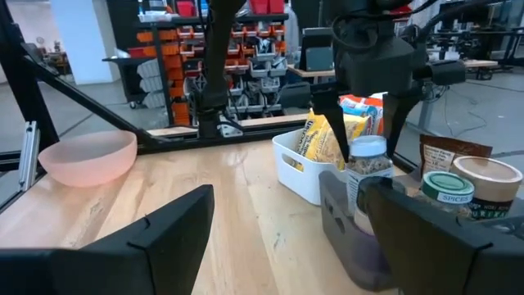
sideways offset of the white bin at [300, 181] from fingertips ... right by 5 centimetres
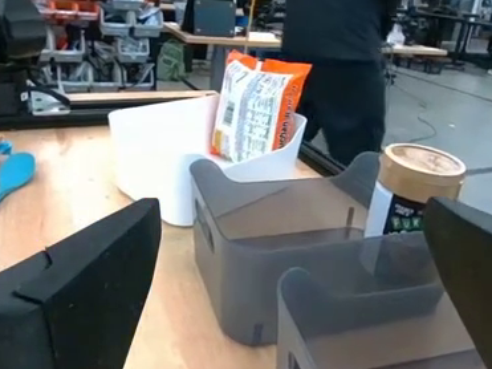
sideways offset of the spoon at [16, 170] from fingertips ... left by 26 centimetres
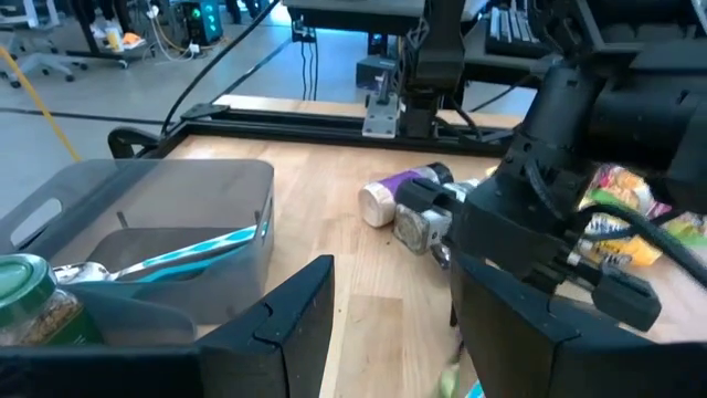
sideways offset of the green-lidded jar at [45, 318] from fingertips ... left by 18 centimetres
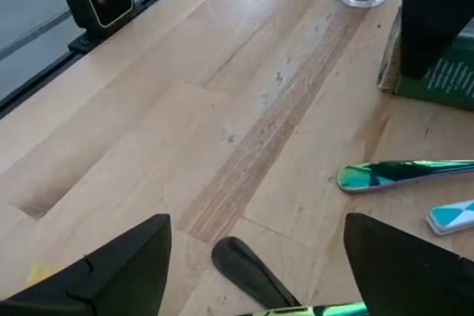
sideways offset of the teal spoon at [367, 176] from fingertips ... right by 6 centimetres
